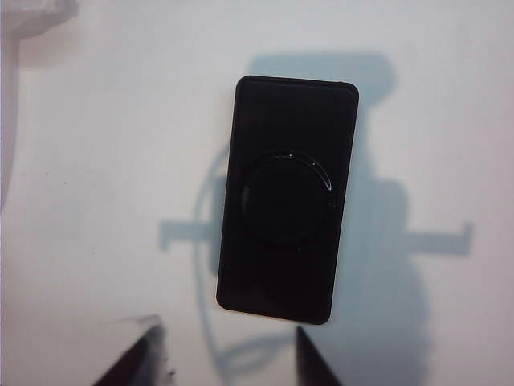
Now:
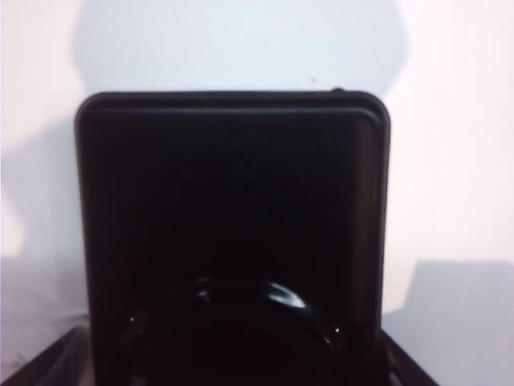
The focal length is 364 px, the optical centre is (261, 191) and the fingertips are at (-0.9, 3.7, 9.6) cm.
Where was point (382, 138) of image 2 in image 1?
[354, 101]
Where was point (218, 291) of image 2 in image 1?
[283, 155]
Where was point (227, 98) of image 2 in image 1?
[295, 80]
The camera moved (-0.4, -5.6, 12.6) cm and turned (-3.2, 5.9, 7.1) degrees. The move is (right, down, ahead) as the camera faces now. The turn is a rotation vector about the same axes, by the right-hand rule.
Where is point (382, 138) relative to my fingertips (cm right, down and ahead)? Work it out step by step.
In image 1: (354, 101)
Lens distortion: small
With the camera's turn undone = (354, 101) rotated by (3.2, -5.9, -7.1) degrees = (303, 73)
Parallax in x = 303 - 382 = -79 px
Pixels from centre = 303 - 261 = 42 px
Depth = (focal length * move right - pixels from centre * move ahead) / parallax = (364 * (-0.4) - 42 * 12.6) / (-79) = (-145.6 - 529.2) / (-79) = -674.8 / (-79) = 8.5 cm
Right of the camera = (x - centre x) * depth / focal length = (382 - 261) * 8.5 / 364 = 2.8 cm
Down from the camera = (y - centre y) * depth / focal length = (138 - 191) * 8.5 / 364 = -1.2 cm
Offset = (right, down, depth) - fingertips = (2.8, -1.2, 8.5) - (-0.9, 3.7, 9.6) = (3.7, -4.9, -1.1) cm
Between the fingers? no
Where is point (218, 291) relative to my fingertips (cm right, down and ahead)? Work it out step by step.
In image 1: (283, 155)
Lens distortion: small
With the camera's turn undone = (283, 155) rotated by (3.2, -5.9, -7.1) degrees = (240, 134)
Parallax in y = 134 - 291 = -157 px
Pixels from centre = 134 - 191 = -57 px
Depth = (focal length * move down - pixels from centre * move ahead) / parallax = (364 * (-5.6) - (-57) * 12.6) / (-157) = (-2038.4 - (-718.2)) / (-157) = -1320.2 / (-157) = 8.4 cm
Right of the camera = (x - centre x) * depth / focal length = (218 - 261) * 8.4 / 364 = -1.0 cm
Down from the camera = (y - centre y) * depth / focal length = (291 - 191) * 8.4 / 364 = 2.3 cm
Offset = (right, down, depth) - fingertips = (-1.0, 2.3, 8.4) - (-0.9, 3.7, 9.6) = (-0.1, -1.4, -1.2) cm
Between the fingers? no
